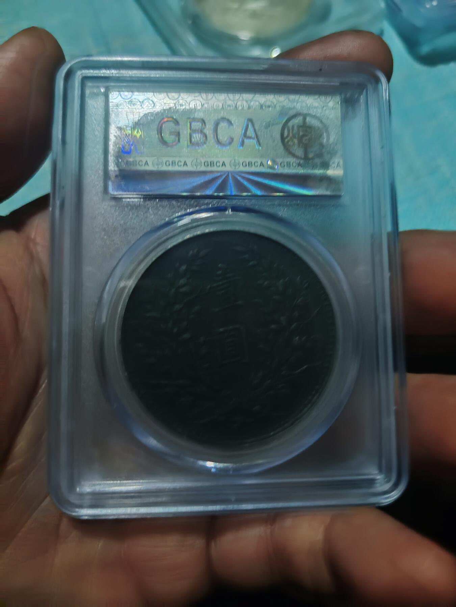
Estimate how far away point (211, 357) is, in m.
0.085
